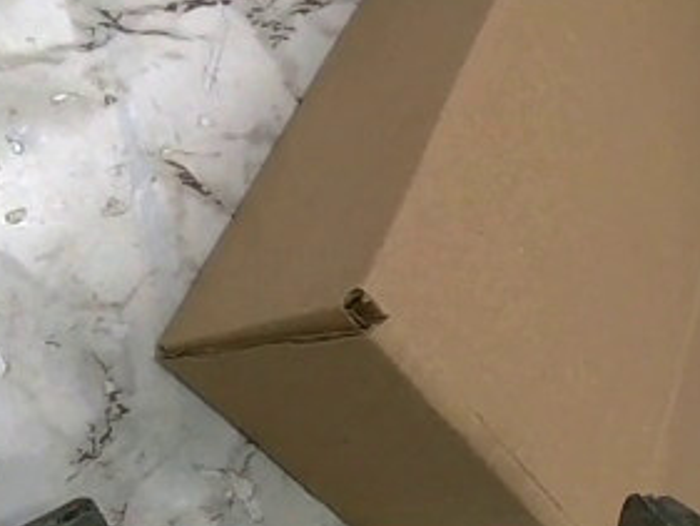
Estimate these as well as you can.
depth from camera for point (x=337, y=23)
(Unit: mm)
It's roughly 232 mm from the lens.
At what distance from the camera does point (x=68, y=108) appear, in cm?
About 17.6 cm from the camera.
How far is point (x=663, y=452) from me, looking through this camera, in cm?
Looks like 20.9 cm.
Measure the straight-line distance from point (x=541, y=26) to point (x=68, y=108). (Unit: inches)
Best guess: 3.5 in.
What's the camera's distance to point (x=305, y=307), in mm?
Point (x=305, y=307) sits about 152 mm away.
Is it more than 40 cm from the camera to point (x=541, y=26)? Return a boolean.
false
